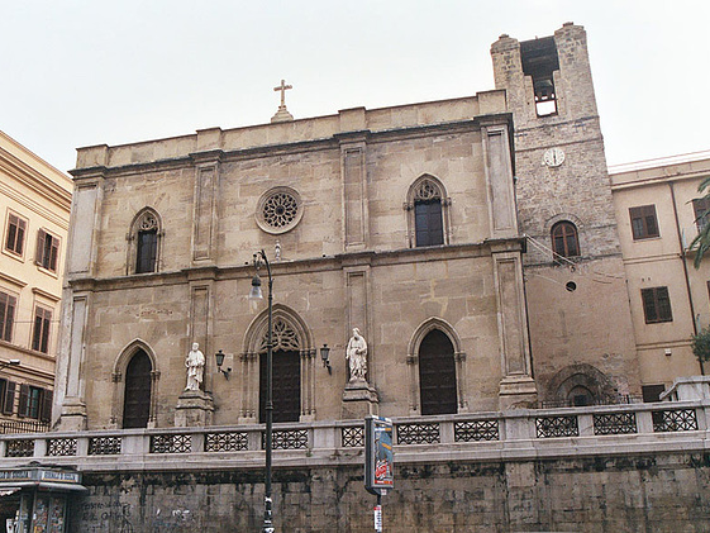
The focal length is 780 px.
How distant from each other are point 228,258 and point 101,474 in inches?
372

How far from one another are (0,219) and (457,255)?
22101 millimetres

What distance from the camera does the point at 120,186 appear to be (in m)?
30.2

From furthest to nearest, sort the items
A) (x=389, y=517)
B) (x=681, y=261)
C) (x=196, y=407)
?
1. (x=681, y=261)
2. (x=196, y=407)
3. (x=389, y=517)

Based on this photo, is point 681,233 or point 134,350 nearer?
point 134,350

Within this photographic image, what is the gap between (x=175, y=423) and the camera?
25.5 metres

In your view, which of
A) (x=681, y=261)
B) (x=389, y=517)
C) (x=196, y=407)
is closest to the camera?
(x=389, y=517)

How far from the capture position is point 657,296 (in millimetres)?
34663

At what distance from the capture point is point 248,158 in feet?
95.6

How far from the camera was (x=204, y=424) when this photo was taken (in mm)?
25464

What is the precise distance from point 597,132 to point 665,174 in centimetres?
359

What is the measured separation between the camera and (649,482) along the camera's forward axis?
58.1 ft

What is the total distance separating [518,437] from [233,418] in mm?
10651

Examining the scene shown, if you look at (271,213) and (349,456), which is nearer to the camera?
(349,456)

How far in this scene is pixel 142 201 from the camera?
1169 inches

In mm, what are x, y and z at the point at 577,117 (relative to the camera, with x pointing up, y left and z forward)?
(7109, -10602, 37048)

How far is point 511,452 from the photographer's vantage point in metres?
18.7

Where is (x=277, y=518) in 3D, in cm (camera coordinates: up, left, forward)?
(-643, 197, 1983)

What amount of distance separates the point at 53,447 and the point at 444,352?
482 inches

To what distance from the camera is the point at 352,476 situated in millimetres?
19688

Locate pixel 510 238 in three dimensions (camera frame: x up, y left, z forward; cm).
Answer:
(91, -506, 2530)

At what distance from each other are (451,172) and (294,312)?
7.31m

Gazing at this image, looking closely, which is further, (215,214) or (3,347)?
(3,347)
